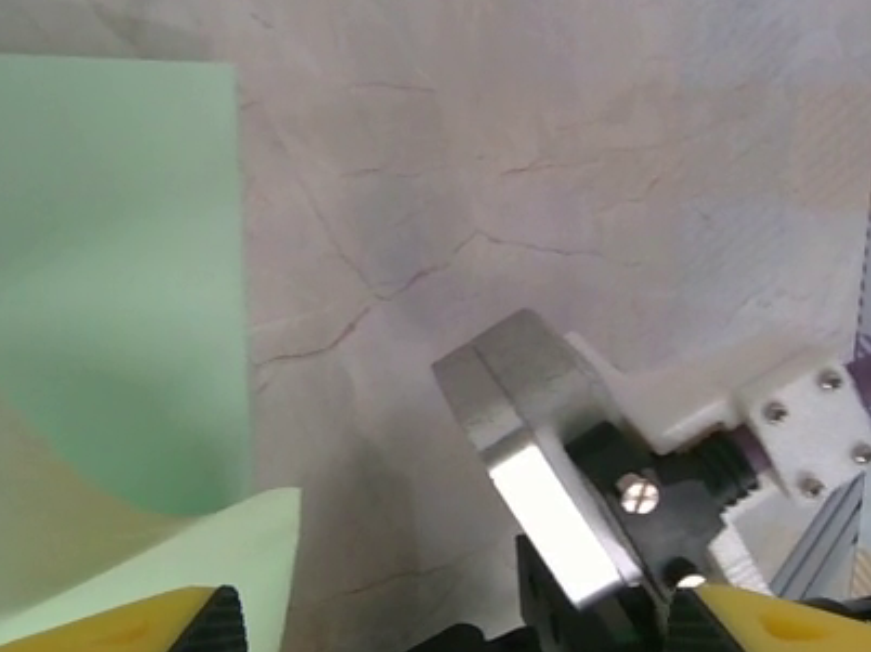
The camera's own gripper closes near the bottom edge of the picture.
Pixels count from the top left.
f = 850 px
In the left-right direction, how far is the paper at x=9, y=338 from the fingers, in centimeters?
To line the gripper up with the paper at x=9, y=338, it needs to move 6.2 centimeters to the left.
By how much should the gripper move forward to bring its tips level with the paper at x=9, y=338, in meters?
The approach-axis offset between the TCP and the paper at x=9, y=338 is 0.037 meters.
